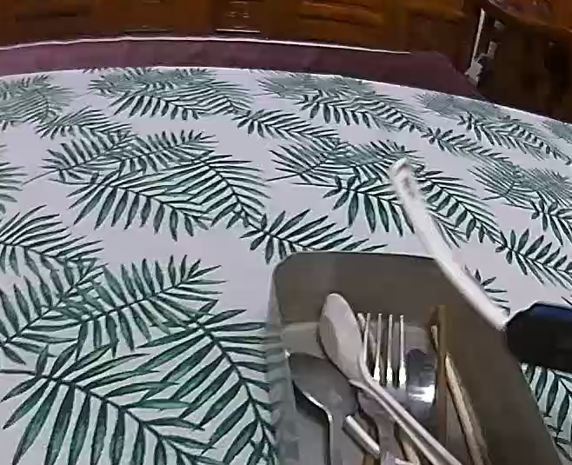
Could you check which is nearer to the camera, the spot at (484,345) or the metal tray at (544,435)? metal tray at (544,435)
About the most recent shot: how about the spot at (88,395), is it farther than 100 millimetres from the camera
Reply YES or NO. YES
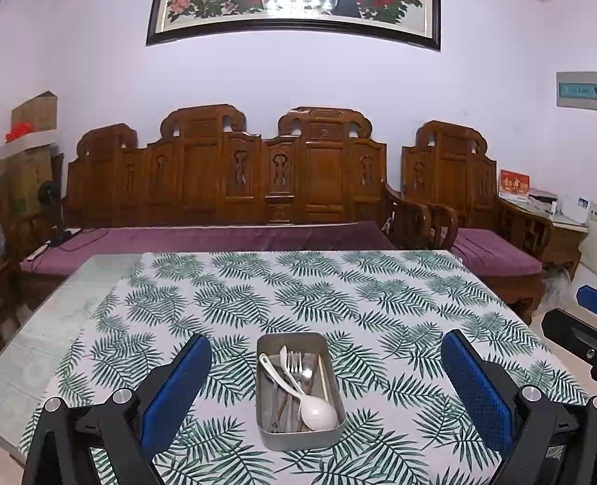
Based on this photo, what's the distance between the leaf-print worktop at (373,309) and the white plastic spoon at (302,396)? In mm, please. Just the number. 325
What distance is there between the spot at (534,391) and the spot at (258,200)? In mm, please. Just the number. 1562
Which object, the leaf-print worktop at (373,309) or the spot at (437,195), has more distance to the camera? spot at (437,195)
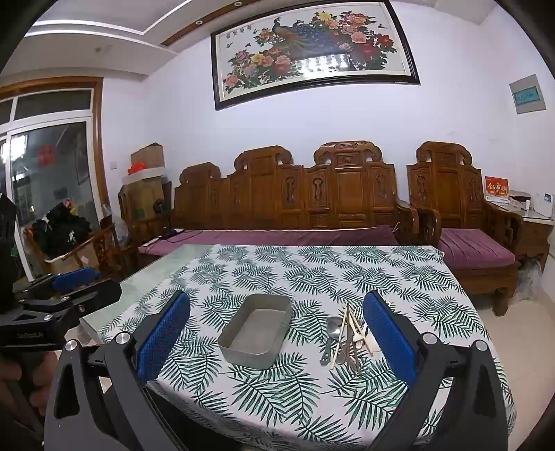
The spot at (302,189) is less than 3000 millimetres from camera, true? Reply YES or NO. YES
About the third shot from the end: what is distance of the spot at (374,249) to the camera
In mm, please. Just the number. 404
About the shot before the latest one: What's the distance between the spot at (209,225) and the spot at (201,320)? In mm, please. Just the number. 1042
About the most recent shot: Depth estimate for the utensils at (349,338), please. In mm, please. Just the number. 428
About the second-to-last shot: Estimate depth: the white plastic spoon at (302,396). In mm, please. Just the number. 397
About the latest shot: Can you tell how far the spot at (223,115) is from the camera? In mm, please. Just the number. 1749
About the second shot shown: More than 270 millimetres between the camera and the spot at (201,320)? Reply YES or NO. YES
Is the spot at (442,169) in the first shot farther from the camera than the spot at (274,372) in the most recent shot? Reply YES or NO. YES
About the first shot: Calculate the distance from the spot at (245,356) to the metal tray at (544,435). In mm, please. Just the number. 170
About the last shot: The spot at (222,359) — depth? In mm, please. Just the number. 414
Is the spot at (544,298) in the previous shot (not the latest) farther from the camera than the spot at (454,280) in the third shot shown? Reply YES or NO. YES
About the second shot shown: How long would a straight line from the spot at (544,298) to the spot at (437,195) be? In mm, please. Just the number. 1026
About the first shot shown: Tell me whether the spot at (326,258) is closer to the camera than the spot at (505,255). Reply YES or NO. YES
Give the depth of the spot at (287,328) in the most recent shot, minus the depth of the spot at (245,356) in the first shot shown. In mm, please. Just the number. 195
